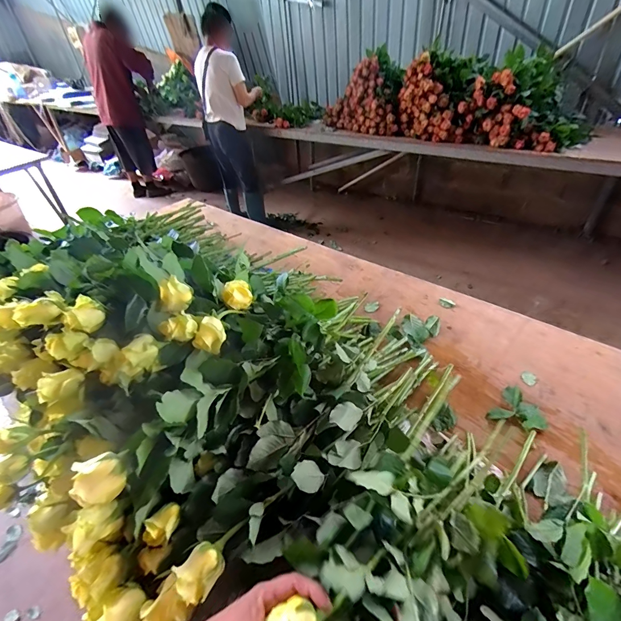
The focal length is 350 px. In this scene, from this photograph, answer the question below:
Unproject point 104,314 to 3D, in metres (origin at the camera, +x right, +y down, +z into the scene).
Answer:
(-0.290, 0.005, 0.486)

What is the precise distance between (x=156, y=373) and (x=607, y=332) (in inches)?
86.44

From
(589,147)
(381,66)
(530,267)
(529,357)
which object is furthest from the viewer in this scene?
(530,267)

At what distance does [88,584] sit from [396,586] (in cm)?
31.3

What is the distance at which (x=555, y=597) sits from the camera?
36.7 cm

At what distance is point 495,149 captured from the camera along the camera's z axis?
1.83 m

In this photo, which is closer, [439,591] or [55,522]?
[439,591]

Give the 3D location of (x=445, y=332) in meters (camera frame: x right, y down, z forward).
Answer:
(0.320, 0.053, 0.818)

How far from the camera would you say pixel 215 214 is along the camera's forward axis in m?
1.44

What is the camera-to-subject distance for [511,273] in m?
2.28

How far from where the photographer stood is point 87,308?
46.7 centimetres

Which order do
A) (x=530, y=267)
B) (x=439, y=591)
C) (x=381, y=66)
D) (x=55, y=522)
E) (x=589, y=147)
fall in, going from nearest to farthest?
(x=439, y=591)
(x=55, y=522)
(x=589, y=147)
(x=381, y=66)
(x=530, y=267)

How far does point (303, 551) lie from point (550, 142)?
6.838 feet

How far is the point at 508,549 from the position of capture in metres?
0.37

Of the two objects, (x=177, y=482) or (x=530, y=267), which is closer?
(x=177, y=482)

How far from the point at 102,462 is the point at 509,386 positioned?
694mm

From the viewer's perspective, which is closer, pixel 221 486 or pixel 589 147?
pixel 221 486

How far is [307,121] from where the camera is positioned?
8.126 feet

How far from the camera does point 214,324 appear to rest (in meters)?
0.50

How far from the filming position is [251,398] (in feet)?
1.64

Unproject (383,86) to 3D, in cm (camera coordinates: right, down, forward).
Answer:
(42.6, -131.6, 203.4)

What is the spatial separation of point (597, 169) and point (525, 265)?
78.5cm

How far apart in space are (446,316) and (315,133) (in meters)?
1.87
